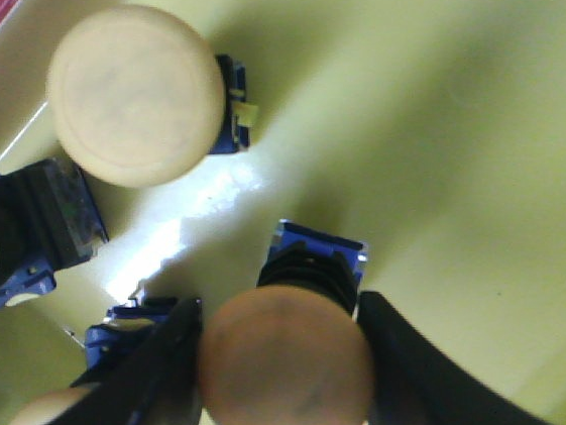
In terms of distance to the camera, between the spot at pixel (320, 391) and the spot at pixel (379, 207) the larger belongs to the spot at pixel (379, 207).
In terms of distance to the camera, between the spot at pixel (308, 392) and the spot at pixel (437, 342) the larger belongs to the spot at pixel (437, 342).
In terms of distance to the camera, between the spot at pixel (117, 77) and the spot at pixel (91, 243) the larger belongs to the spot at pixel (91, 243).
